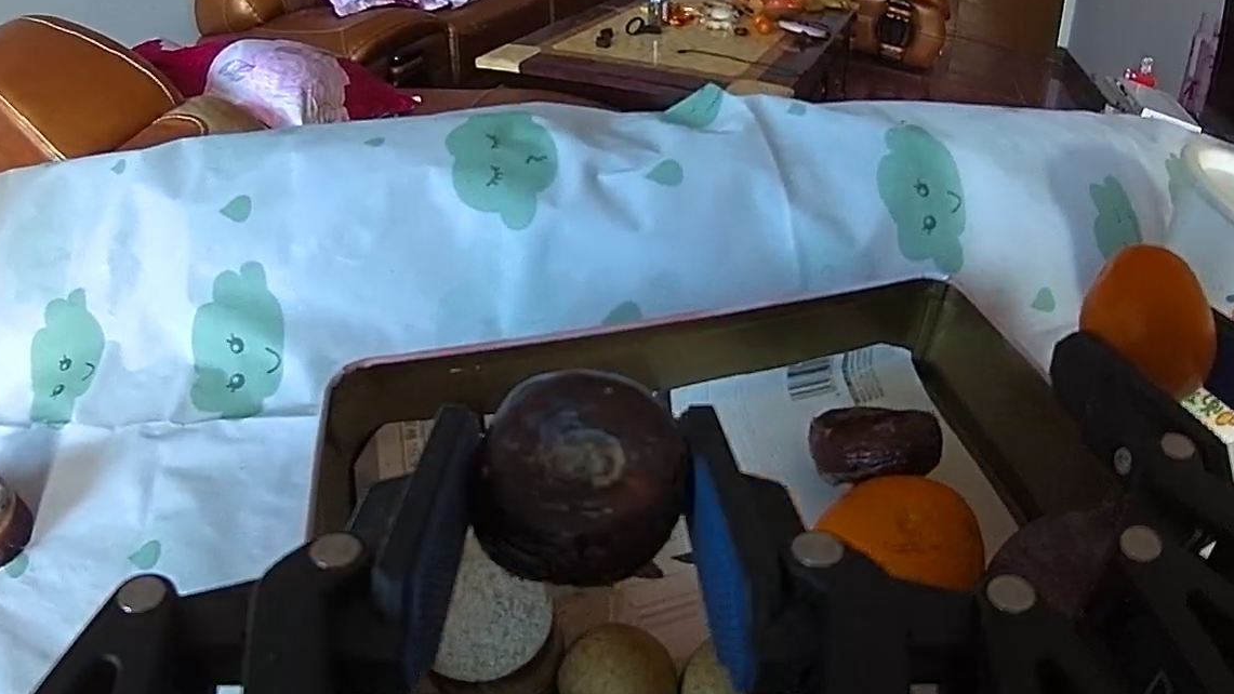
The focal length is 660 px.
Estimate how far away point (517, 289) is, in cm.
24.2
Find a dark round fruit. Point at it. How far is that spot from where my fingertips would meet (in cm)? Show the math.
Where the fingertips would meet: pixel (573, 431), depth ≈ 13.1 cm
Dark round fruit: pixel (584, 463), depth ≈ 10.1 cm
Forward = object depth - fingertip depth = 10.1 - 13.1 = -3.0 cm
Right of the fingertips ≈ 0.2 cm
Down from the fingertips ≈ -0.3 cm
Straight-line distance = √(forward² + right² + down²) = √((-3.0)² + 0.2² + (-0.3)²) = 3.0 cm
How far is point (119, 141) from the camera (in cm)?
88.3
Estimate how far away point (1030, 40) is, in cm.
335.7
